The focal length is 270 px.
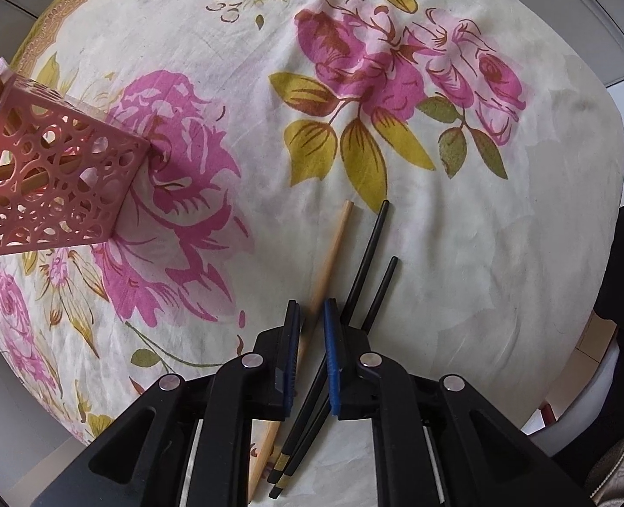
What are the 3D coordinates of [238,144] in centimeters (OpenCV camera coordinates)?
(-3.6, -5.3, 12.2)

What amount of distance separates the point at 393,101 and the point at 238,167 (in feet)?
0.276

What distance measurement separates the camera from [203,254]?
5.07 inches

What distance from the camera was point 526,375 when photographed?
0.403ft

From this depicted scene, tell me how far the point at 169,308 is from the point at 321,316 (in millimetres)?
85

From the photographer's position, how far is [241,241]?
127 millimetres

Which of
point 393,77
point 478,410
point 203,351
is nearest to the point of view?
point 478,410

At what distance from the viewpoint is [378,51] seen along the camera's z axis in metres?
0.108

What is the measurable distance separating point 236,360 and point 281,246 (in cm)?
6.1

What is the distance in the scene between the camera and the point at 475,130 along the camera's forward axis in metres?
0.112

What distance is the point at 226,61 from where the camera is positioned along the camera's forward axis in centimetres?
11.7

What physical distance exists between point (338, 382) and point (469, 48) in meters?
0.186

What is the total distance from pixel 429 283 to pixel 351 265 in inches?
1.60

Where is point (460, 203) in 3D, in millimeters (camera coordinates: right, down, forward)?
(74, -25, 117)

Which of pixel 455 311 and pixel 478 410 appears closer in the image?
pixel 478 410

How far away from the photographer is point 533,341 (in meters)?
0.120

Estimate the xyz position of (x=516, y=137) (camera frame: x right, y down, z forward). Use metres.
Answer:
(0.117, -0.065, 0.109)

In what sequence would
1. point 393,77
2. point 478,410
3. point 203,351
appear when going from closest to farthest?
point 478,410, point 393,77, point 203,351

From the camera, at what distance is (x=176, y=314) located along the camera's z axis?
0.437 ft

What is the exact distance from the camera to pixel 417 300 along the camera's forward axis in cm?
12.4

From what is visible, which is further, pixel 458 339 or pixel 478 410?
pixel 458 339

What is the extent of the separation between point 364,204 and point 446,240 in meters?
0.044

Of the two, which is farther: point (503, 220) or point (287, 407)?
point (503, 220)
